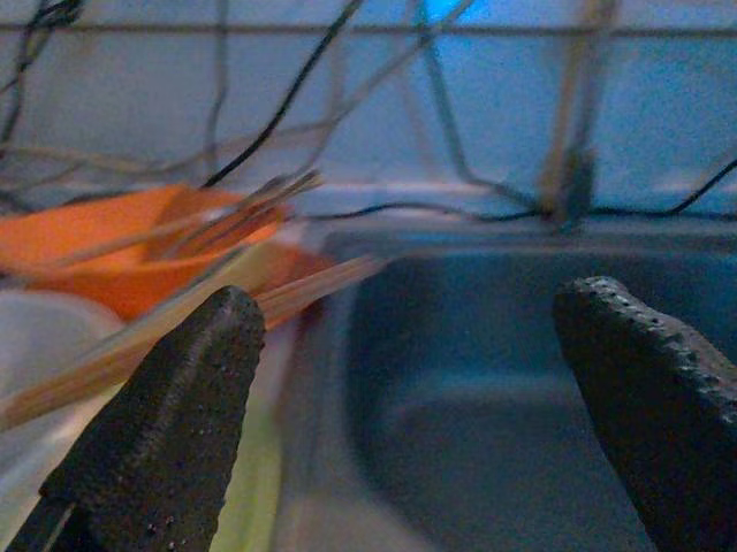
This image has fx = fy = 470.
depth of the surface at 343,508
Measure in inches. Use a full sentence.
Looking through the camera, the surface at 343,508 is about 7.3 in away.
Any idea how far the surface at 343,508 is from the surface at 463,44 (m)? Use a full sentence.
Going straight from the surface at 343,508 to the surface at 463,44 covers 0.425 m.
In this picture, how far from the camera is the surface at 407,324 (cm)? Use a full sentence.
Measured from the camera, the surface at 407,324 is 45.9 cm away.
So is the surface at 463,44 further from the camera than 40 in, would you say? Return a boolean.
false
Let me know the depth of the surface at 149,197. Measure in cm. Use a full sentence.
The depth of the surface at 149,197 is 40.2 cm.
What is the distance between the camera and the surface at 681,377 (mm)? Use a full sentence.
Measured from the camera, the surface at 681,377 is 64 mm away.
